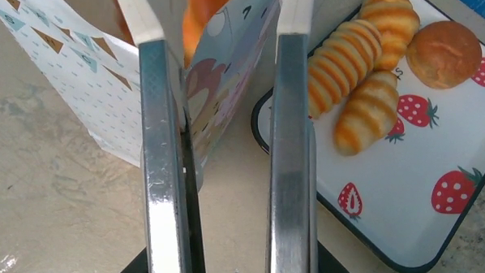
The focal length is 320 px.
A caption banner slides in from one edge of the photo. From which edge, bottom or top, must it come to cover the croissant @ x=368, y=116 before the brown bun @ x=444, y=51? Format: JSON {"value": "bottom"}
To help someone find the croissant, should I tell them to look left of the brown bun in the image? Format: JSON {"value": "yes"}
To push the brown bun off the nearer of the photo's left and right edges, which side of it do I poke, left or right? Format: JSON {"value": "left"}
